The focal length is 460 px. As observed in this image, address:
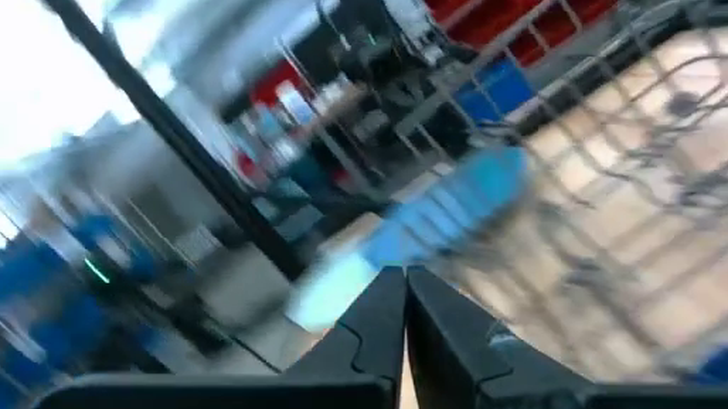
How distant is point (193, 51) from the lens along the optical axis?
3.94m

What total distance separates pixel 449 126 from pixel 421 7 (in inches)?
120.89

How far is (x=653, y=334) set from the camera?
0.30 metres

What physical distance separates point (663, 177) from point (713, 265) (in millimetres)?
135

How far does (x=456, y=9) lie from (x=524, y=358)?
3.68 m

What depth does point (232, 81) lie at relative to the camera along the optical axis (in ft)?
13.06

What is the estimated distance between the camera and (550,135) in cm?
68.5

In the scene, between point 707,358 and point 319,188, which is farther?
point 319,188

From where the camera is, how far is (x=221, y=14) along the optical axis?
3867mm

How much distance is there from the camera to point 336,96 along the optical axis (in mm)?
2513

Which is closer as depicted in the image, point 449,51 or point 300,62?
point 449,51

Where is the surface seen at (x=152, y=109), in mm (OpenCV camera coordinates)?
(-342, -153, 729)

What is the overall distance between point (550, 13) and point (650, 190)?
341.1 centimetres

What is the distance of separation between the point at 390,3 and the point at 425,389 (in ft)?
13.14

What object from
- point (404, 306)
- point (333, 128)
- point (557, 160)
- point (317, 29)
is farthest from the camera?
point (317, 29)

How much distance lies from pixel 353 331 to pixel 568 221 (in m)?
0.45

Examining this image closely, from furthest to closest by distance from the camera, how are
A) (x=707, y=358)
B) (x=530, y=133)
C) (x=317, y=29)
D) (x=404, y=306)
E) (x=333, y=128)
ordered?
(x=317, y=29) → (x=333, y=128) → (x=530, y=133) → (x=707, y=358) → (x=404, y=306)

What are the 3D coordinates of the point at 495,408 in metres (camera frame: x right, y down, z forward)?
(0.015, 0.023, 0.053)

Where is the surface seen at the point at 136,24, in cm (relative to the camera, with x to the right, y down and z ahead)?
(-184.7, -146.1, 365.3)

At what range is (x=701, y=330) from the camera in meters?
0.28

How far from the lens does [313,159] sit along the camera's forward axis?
8.772 feet

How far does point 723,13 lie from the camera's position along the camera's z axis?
59.9 cm

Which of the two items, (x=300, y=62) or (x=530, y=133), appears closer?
(x=530, y=133)
